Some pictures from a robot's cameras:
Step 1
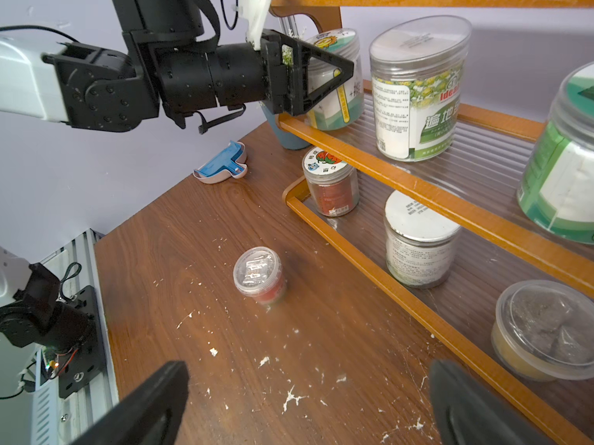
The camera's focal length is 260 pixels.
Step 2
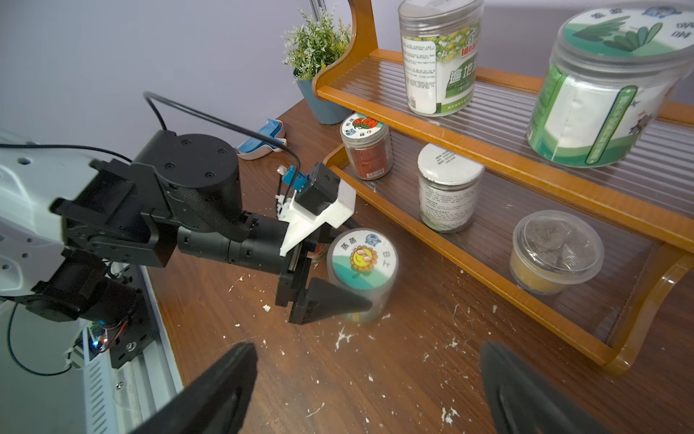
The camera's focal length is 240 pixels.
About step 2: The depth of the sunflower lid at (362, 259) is 0.287 meters.
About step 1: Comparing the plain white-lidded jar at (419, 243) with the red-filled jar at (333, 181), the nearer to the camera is the plain white-lidded jar.
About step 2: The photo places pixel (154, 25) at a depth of 0.502 meters.
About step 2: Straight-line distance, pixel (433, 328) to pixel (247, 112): 0.695 meters.
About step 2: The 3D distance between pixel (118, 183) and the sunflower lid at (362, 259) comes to 0.251 meters.
